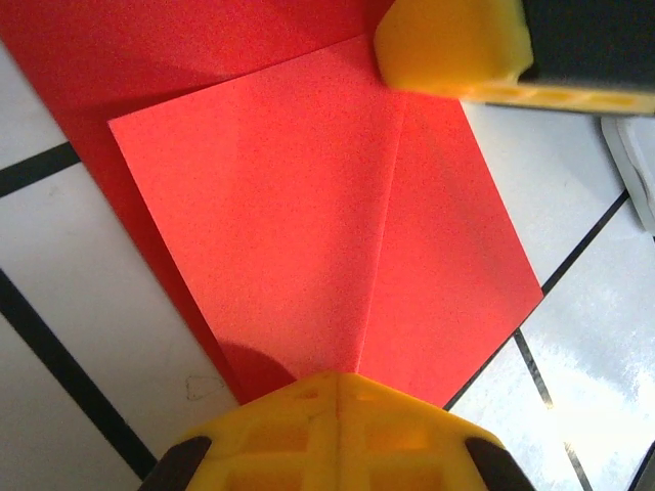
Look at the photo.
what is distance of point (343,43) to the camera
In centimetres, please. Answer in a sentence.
From the lens, point (343,43) is about 9.9 centimeters away.
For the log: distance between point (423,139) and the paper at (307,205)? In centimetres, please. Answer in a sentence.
The direct distance between point (423,139) and the paper at (307,205) works out to 4.1 centimeters.
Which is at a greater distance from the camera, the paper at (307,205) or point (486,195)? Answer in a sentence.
Seen from the camera, of the paper at (307,205) and point (486,195) the further one is point (486,195).
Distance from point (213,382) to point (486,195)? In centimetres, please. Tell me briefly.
Straight-line distance, point (486,195) to point (213,382): 9.4 centimeters.
